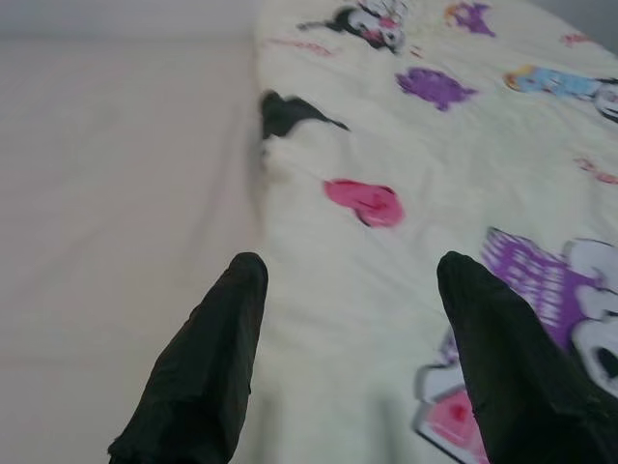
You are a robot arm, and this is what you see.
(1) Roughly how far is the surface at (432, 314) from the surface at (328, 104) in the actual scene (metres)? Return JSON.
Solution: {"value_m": 0.313}
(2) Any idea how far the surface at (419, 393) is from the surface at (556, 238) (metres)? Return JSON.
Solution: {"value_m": 0.194}
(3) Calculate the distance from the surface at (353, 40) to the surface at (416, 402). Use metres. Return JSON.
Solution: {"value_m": 0.650}
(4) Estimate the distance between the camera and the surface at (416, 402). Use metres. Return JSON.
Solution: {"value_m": 0.220}
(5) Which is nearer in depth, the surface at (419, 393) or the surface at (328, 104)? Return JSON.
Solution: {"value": "surface at (419, 393)"}
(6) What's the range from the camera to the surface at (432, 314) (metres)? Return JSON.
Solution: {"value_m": 0.256}
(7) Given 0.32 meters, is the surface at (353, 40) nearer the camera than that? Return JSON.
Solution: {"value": false}
